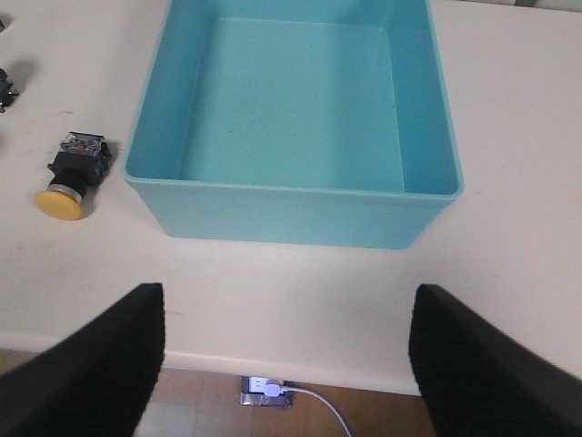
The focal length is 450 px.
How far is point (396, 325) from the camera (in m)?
0.370
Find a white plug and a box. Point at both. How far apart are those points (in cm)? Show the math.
White plug: pixel (268, 391), depth ≈ 105.5 cm
Box: pixel (291, 214), depth ≈ 34.5 cm
Offset in the image plane ≈ 42.6 cm
Depth offset = 105.5 - 34.5 = 71.0 cm
Total distance = sqrt(offset in the image plane^2 + depth offset^2) = sqrt(42.6^2 + 71.0^2) = 82.8 cm
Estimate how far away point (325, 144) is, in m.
0.458
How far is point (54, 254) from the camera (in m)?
0.385
